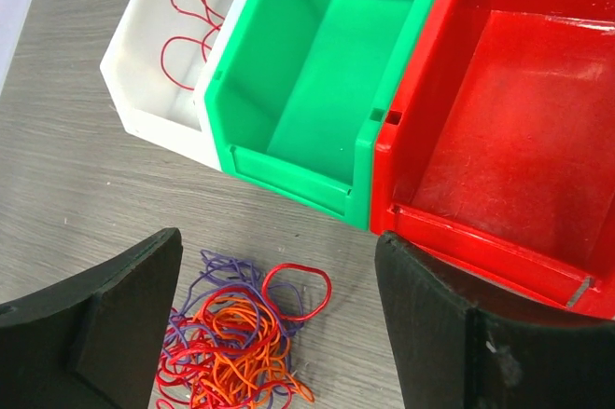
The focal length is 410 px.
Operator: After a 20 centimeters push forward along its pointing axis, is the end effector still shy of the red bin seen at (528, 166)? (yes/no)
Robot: No.
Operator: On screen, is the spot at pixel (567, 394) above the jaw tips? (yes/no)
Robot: No.
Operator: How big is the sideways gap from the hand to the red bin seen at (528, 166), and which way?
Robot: Right 14.8 centimeters.
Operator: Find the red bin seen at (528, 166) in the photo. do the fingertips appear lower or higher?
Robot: Lower.
